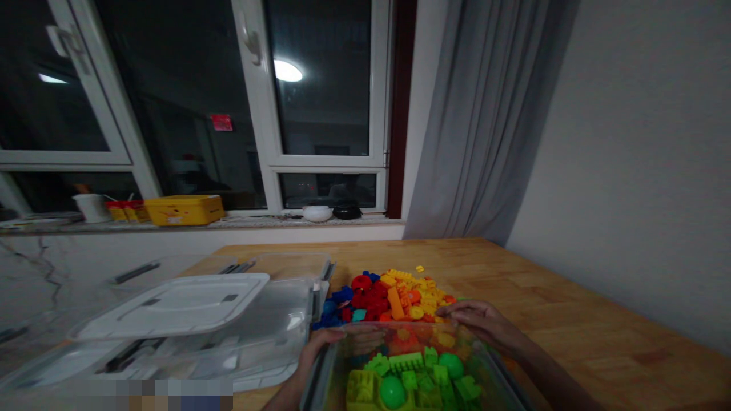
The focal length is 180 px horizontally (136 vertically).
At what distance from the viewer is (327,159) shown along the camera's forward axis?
0.898 m

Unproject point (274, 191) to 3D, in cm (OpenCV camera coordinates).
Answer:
(-48.4, -10.2, 91.7)

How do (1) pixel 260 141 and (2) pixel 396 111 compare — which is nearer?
(2) pixel 396 111

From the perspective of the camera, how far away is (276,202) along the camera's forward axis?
935 mm

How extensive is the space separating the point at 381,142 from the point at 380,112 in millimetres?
175

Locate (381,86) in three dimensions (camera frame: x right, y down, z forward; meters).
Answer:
(0.050, -0.726, 0.832)

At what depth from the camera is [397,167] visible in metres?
0.839

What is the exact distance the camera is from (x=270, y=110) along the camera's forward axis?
80.2cm

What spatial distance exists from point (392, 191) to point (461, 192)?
0.319m

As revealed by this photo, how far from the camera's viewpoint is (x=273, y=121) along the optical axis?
32.33 inches

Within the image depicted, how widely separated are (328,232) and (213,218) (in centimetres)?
52.1

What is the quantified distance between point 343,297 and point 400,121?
0.883m

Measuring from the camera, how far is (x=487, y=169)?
0.805 meters

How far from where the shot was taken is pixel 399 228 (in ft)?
3.073

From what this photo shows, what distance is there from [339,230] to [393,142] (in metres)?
0.594

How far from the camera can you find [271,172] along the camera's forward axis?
882mm

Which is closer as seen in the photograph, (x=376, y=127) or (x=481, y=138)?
(x=481, y=138)

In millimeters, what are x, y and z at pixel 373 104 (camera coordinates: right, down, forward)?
(13, -636, 852)

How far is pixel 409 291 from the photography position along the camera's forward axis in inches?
19.36

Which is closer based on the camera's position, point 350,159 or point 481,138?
point 481,138

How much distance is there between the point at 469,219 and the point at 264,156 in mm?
1068
